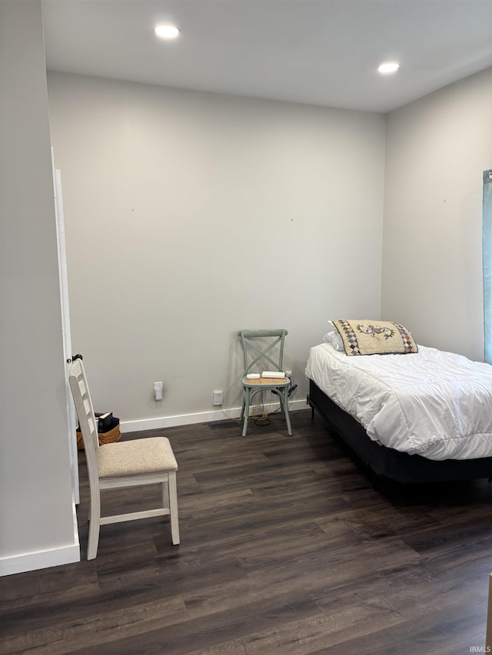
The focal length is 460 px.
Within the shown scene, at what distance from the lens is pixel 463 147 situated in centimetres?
363

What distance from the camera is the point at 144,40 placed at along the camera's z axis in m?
2.94

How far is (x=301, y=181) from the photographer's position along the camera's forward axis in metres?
4.26

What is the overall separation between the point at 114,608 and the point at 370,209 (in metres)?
3.98

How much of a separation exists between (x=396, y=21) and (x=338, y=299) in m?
2.40

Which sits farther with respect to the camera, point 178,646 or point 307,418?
point 307,418

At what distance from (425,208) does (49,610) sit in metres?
3.93

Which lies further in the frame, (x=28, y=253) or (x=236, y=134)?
(x=236, y=134)

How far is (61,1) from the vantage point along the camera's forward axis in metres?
2.48

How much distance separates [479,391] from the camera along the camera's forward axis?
2684 mm

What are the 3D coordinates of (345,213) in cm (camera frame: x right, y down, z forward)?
(97, -112, 446)

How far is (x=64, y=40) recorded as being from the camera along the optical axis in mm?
2939

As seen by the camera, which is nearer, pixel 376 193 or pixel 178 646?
pixel 178 646

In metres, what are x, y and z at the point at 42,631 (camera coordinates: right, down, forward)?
(-0.80, 1.20, 1.80)

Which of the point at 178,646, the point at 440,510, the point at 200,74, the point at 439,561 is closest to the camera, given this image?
the point at 178,646

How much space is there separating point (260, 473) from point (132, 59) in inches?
120

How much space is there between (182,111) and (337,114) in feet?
4.90

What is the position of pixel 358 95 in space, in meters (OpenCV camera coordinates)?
(0.97, -2.01, 3.94)

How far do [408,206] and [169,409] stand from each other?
289 cm

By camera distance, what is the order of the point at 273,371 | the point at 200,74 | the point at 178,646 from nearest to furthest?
the point at 178,646 → the point at 200,74 → the point at 273,371

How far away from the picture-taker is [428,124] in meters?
3.96

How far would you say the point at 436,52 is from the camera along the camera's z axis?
122 inches

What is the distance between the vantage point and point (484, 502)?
278 cm
